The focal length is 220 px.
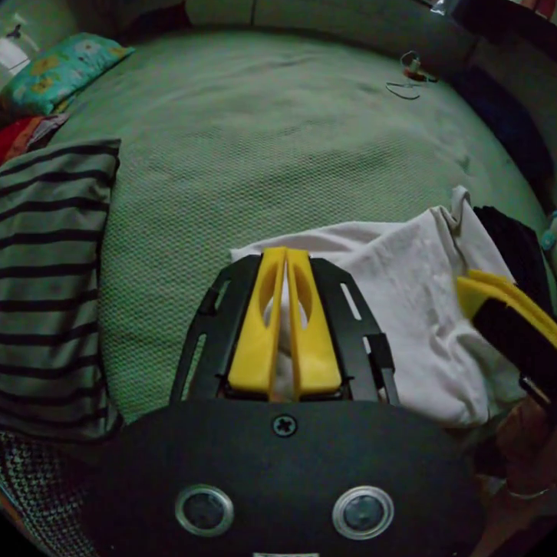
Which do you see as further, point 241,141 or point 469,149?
point 469,149

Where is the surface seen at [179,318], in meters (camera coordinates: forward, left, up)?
(0.245, 0.119, -0.048)

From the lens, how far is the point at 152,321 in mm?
239

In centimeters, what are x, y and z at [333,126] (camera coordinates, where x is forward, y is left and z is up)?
(36.3, -10.9, 30.5)

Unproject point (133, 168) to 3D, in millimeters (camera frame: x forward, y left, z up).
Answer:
(288, 246, 179)

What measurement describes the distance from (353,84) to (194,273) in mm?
697

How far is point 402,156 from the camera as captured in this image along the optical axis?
0.36 m

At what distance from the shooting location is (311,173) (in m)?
0.32

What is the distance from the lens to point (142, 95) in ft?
1.19

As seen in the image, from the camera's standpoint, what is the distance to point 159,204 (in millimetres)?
275

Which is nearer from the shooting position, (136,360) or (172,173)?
(136,360)

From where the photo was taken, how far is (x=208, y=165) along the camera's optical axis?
11.92 inches

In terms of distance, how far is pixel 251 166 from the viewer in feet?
1.01

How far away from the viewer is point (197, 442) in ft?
0.15

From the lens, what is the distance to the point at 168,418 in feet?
0.16

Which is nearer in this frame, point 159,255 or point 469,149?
point 159,255

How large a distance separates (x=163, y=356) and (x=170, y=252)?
130 millimetres

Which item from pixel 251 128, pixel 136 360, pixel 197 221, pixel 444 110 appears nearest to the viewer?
pixel 136 360

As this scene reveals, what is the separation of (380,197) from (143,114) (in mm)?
520

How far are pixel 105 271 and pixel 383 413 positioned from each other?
0.33m

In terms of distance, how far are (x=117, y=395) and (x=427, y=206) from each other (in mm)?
567

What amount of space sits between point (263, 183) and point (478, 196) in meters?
0.51

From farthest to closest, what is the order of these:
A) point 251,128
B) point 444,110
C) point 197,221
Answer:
point 444,110
point 251,128
point 197,221
